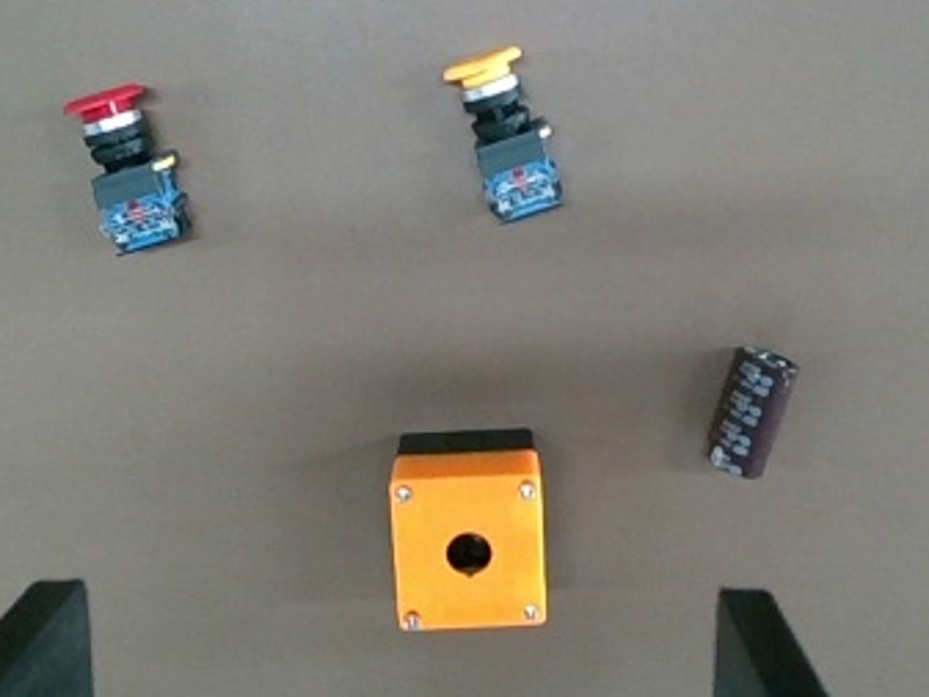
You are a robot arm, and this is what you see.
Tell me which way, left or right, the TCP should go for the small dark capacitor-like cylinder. Right.
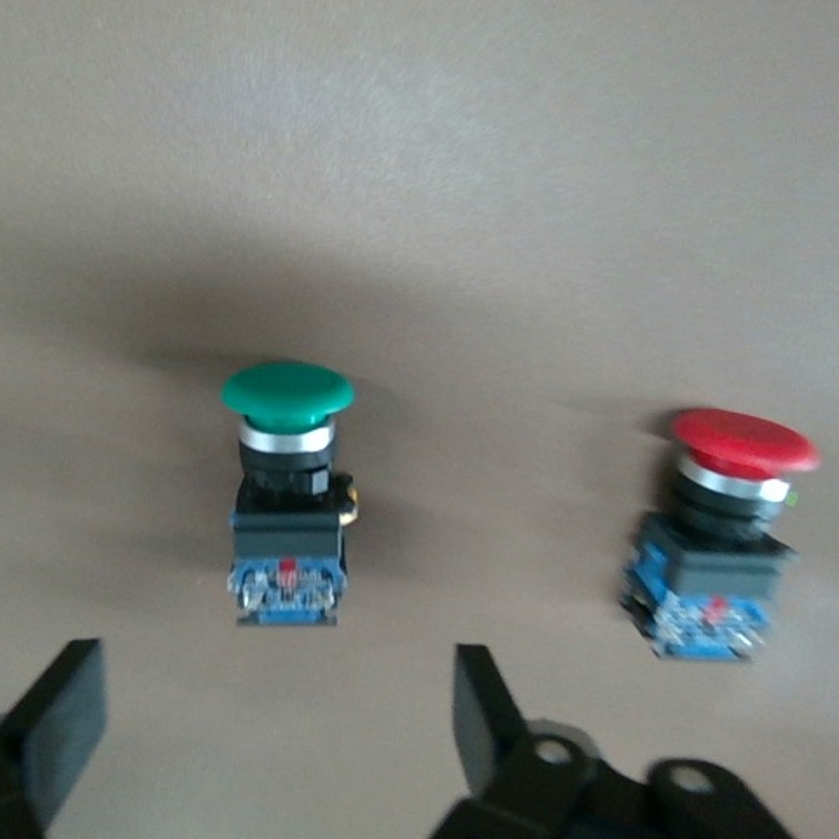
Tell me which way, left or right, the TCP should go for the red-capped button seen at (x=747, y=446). Right.
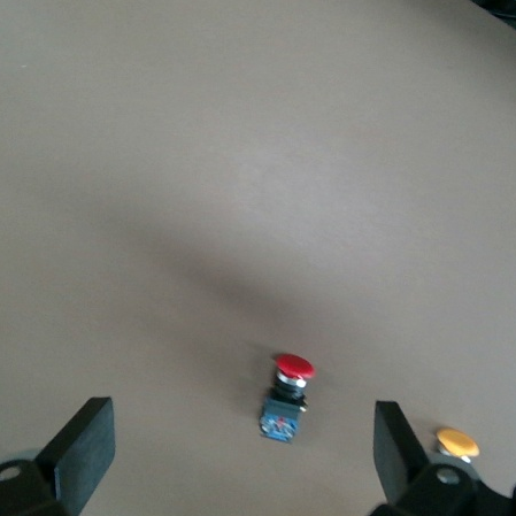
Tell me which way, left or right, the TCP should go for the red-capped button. Right.
